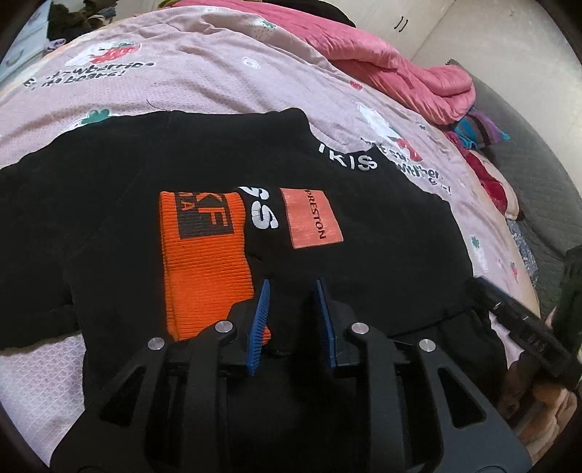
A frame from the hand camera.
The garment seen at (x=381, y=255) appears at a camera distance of 0.169 m.
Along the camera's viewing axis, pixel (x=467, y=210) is 0.374 m out.
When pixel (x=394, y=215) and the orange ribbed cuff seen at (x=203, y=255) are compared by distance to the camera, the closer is the orange ribbed cuff seen at (x=203, y=255).
